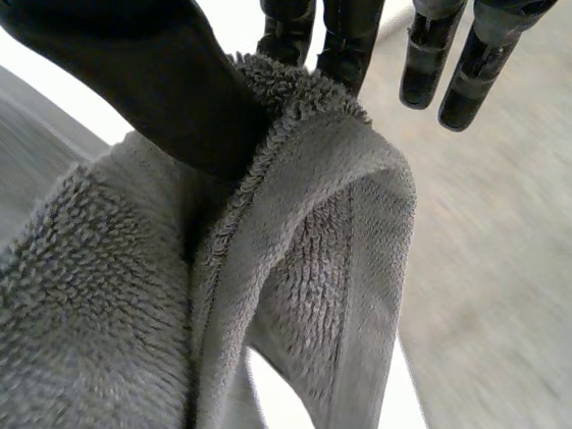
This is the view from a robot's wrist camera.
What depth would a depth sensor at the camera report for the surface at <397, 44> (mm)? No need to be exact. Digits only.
812
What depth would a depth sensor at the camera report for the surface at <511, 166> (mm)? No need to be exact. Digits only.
596
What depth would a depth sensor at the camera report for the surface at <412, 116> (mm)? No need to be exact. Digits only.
732
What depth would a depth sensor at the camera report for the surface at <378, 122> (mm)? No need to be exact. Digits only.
777
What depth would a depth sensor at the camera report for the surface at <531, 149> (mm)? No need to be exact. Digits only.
586
